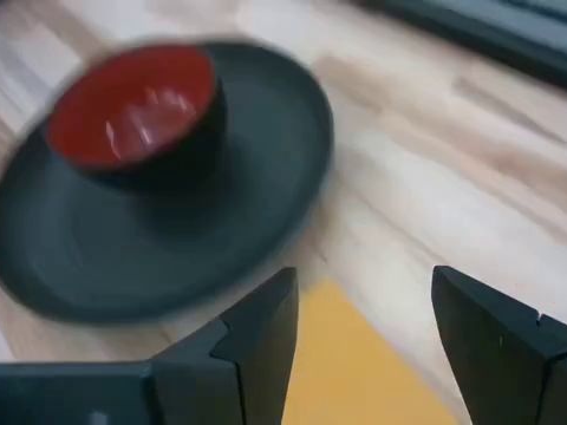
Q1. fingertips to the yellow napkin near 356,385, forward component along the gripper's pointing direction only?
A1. Roughly 2.2 inches.

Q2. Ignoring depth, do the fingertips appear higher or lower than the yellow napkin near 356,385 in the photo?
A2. Higher.

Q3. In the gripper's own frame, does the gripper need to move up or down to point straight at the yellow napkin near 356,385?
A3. Down.

